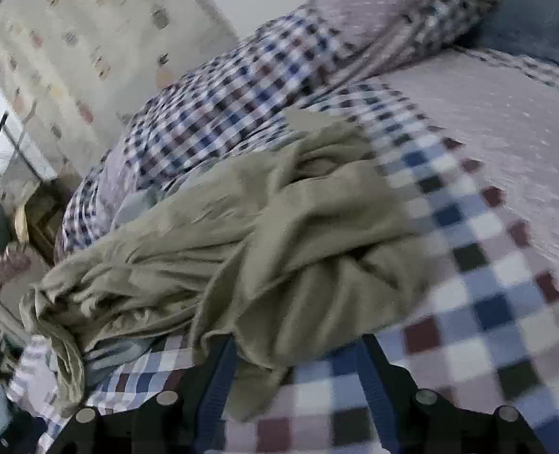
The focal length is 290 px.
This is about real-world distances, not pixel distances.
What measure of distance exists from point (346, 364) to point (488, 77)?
0.515 m

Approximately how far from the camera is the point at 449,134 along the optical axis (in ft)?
0.943

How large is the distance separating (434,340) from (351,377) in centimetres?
5.7

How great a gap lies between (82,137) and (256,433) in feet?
5.151

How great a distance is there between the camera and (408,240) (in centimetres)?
19.0

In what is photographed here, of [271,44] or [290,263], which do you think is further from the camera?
[271,44]

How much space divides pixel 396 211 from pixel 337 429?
0.150 m

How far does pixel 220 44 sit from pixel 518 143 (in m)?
1.089

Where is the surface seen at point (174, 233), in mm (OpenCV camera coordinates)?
(-89, 4, 237)

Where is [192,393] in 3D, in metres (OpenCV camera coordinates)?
(-0.028, 0.050, 0.076)

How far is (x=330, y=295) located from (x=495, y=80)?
47.2 centimetres

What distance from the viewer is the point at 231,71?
65.3 cm

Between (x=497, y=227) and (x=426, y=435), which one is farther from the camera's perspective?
(x=497, y=227)

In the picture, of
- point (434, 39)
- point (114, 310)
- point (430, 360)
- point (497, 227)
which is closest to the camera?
point (430, 360)

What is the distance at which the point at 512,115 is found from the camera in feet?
0.843

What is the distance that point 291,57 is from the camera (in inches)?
23.26

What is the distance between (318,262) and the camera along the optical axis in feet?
0.608

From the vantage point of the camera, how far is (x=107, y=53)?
3.162 ft

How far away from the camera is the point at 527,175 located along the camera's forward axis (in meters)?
0.188

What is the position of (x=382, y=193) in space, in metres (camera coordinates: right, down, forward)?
(0.073, -0.025, 0.200)

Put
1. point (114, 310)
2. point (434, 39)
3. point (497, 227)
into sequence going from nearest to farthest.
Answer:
point (497, 227)
point (114, 310)
point (434, 39)

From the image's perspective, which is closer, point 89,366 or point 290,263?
point 290,263

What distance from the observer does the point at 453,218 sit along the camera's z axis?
208 millimetres
